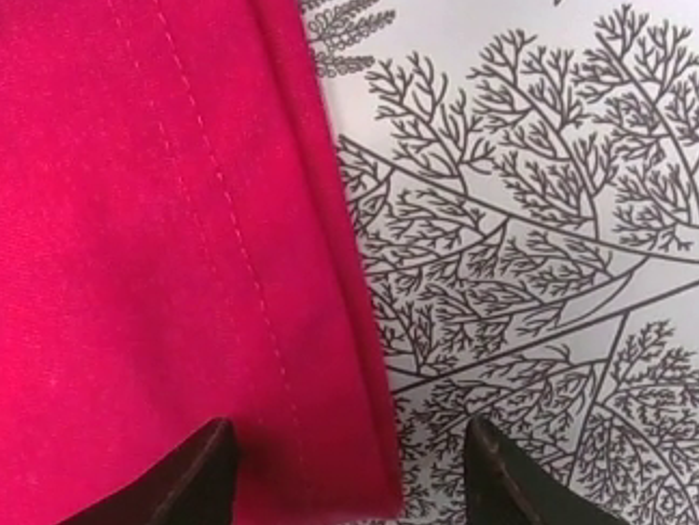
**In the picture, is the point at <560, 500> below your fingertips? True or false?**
True

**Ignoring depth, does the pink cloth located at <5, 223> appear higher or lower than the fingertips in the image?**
Higher

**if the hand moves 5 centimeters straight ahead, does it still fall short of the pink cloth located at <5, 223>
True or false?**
False

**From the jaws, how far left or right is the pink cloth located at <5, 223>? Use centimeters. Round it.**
6 to the left

